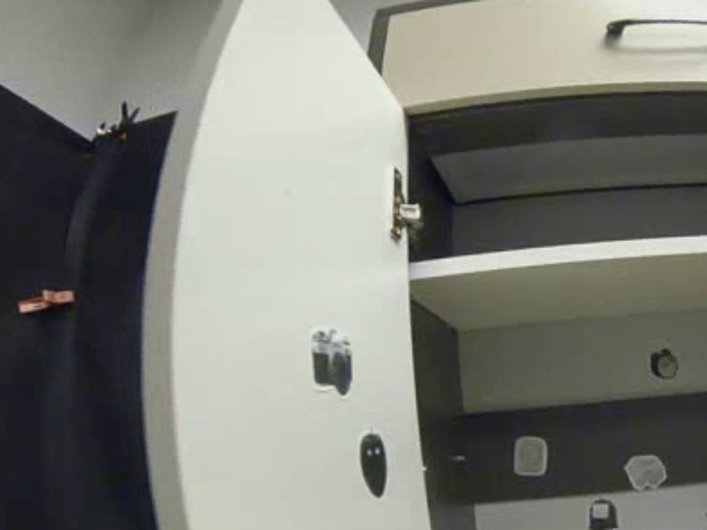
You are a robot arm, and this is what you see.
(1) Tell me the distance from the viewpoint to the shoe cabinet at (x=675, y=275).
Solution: Around 45.4 cm.
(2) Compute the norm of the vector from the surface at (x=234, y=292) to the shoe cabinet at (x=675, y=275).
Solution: Around 39.9 cm.
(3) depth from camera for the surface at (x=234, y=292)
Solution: Around 22.3 cm.
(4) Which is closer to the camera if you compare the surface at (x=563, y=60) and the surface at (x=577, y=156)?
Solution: The surface at (x=563, y=60).
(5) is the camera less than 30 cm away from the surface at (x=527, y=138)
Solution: No.
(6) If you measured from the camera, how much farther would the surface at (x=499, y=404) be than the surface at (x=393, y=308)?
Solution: Around 24.2 cm.
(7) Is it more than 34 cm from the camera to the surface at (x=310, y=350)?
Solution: No.
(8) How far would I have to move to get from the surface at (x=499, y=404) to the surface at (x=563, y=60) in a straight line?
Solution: Around 43.6 cm.
